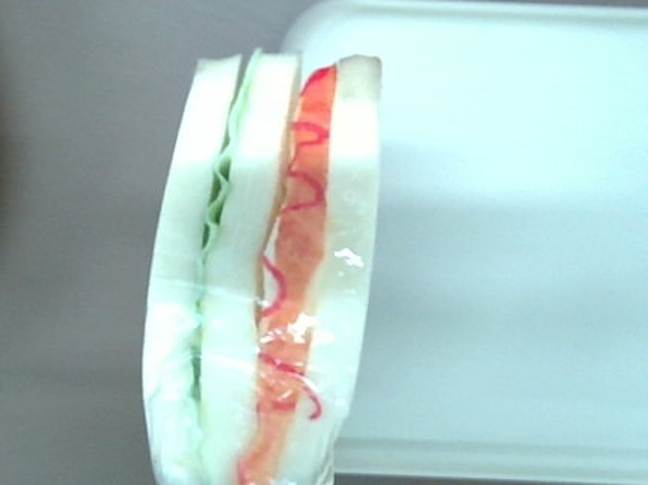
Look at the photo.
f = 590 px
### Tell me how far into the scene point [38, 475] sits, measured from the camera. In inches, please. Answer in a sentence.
Along the camera's viewing axis, point [38, 475] is 14.1 inches out.

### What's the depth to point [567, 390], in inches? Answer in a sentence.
Measured from the camera, point [567, 390] is 13.7 inches away.

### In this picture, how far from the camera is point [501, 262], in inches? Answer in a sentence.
The camera's distance to point [501, 262] comes out to 12.9 inches.

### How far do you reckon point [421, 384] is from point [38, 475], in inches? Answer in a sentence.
Between point [421, 384] and point [38, 475], the distance is 9.8 inches.

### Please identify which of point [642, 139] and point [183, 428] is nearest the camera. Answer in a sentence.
Looking at point [642, 139] and point [183, 428], what sits nearer the lens is point [183, 428].

